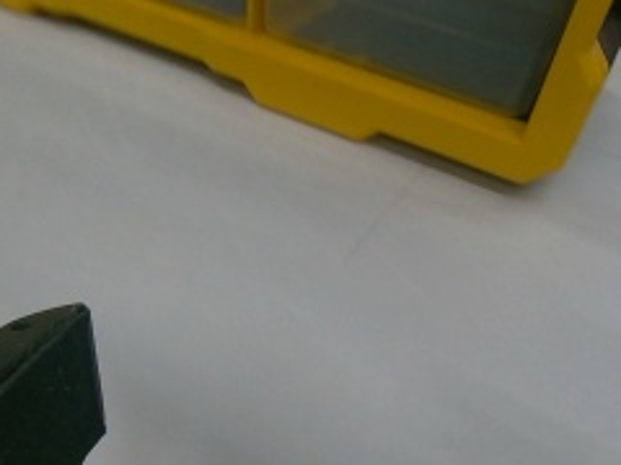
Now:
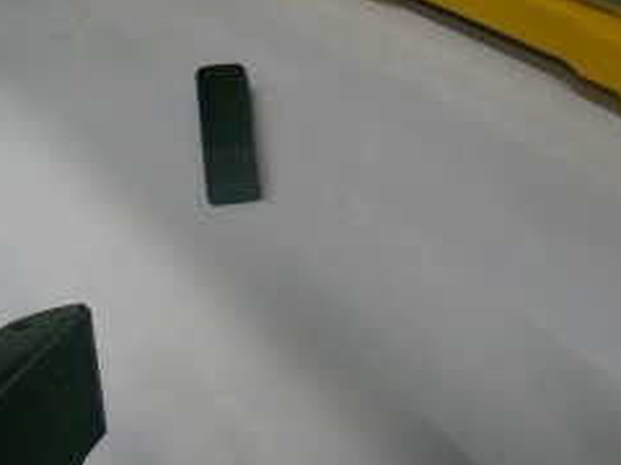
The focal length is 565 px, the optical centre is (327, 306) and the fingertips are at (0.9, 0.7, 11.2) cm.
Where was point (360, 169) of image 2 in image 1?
[18, 148]
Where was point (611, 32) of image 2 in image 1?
[226, 36]
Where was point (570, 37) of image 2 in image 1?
[199, 41]
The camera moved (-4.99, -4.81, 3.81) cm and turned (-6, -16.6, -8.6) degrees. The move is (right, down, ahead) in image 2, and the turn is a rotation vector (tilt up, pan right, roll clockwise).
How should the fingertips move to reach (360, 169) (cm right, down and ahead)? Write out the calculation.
Same point in image 1: (18, 148)
Lens distortion: small
Corrected for the turn = (18, 148) rotated by (6, 16.6, 8.6) degrees = (227, 71)
Shift in x = 227 - 360 = -133 px
Pixels from centre = 227 - 327 = -100 px
Depth = (focal length * move right - pixels from centre * move ahead) / shift = (565 * (-4.99) - (-100) * 3.81) / (-133) = (-2819.35 - (-381)) / (-133) = -2438.35 / (-133) = 18.3 cm
Right of the camera = (x - centre x) * depth / focal length = (360 - 327) * 18.3 / 565 = 1.1 cm
Down from the camera = (y - centre y) * depth / focal length = (169 - 306) * 18.3 / 565 = -4.4 cm
From the fingertips = (right, down, depth) - fingertips = (1.1, -4.4, 18.3) - (0.9, 0.7, 11.2) = (0.2, -5.1, 7.1) cm
Would the fingertips close on that exact spot? no
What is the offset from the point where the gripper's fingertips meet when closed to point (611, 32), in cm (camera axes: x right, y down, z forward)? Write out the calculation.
Same point in image 1: (226, 36)
Lens distortion: small
Corrected for the turn = (226, 36) rotated by (6, 16.6, 8.6) degrees = (438, -42)
Shift in x = 438 - 611 = -173 px
Pixels from centre = 438 - 327 = 111 px
Depth = (focal length * move right - pixels from centre * move ahead) / shift = (565 * (-4.99) - 111 * 3.81) / (-173) = (-2819.35 - 422.91) / (-173) = -3242.26 / (-173) = 18.7 cm
Right of the camera: about 9.5 cm
Down from the camera: about -9.2 cm
From the fingertips = (right, down, depth) - fingertips = (9.5, -9.2, 18.7) - (0.9, 0.7, 11.2) = (8.6, -9.9, 7.5) cm
Would the fingertips close on that exact spot? no
